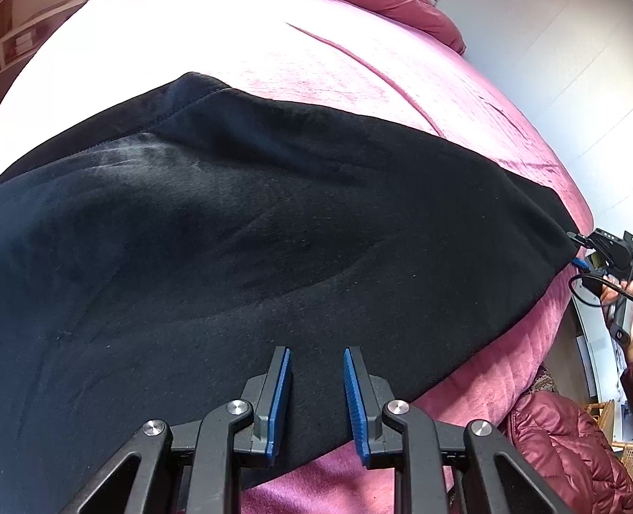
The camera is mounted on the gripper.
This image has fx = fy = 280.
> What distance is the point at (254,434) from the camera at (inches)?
The point at (254,434) sits about 2.5 inches away.
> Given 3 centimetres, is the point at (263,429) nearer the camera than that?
no
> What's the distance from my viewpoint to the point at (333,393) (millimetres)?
The depth is 116 millimetres.
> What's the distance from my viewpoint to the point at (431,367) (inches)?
I'd say 5.3 inches.
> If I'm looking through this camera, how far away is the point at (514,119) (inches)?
I'd estimate 24.2 inches.
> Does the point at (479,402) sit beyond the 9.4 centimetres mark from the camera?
yes
